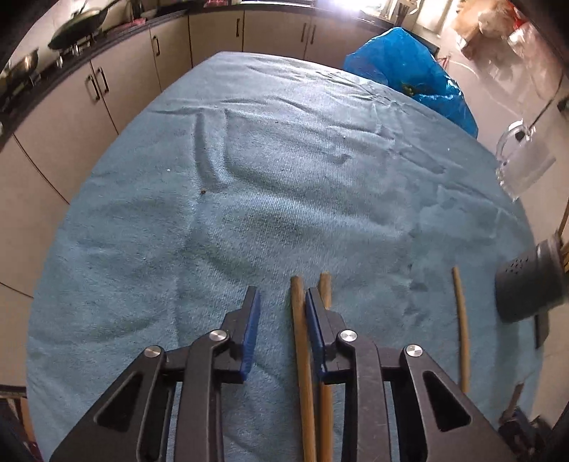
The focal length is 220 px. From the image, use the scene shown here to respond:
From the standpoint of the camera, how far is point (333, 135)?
0.662 ft

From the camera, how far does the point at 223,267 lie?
0.435 feet

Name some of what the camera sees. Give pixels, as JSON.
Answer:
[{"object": "grey holder", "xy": [526, 284]}]

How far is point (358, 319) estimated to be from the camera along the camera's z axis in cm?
12.9

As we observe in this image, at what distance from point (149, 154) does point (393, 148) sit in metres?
0.253

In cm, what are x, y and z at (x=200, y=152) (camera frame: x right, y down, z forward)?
(-7.1, -7.4, 17.0)

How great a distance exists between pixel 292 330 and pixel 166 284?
0.274 ft

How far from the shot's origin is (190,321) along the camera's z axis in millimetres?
115

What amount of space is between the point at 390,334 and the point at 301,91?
283 millimetres

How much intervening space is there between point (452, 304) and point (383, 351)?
130 mm

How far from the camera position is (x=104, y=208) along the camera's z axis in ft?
0.447

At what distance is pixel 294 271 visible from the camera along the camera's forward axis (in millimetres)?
138

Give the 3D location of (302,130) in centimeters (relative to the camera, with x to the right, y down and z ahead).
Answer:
(2.0, -10.6, 19.8)

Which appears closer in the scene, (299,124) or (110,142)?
(299,124)

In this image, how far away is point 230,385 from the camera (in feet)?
0.337

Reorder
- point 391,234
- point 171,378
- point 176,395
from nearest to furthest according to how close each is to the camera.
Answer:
1. point 171,378
2. point 176,395
3. point 391,234

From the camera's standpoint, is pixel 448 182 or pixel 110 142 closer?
pixel 448 182

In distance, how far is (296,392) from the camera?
105 mm
